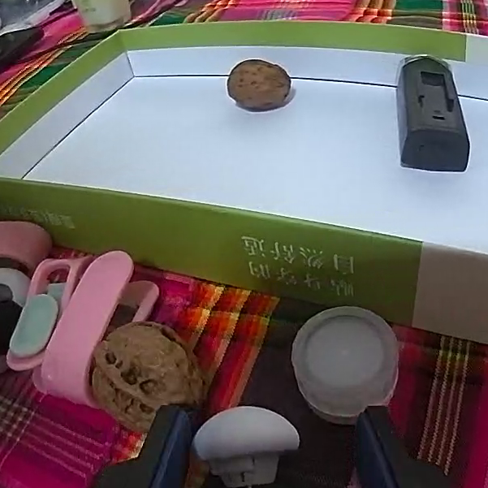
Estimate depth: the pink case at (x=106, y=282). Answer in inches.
The camera is 5.7 inches from the pink case at (x=106, y=282).

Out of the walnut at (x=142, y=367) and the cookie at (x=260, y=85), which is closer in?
Going with the walnut.

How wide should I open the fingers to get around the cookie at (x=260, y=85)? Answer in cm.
Best guess: 3.0 centimeters.

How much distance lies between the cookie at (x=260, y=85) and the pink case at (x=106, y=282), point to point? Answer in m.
Approximately 0.126 meters.

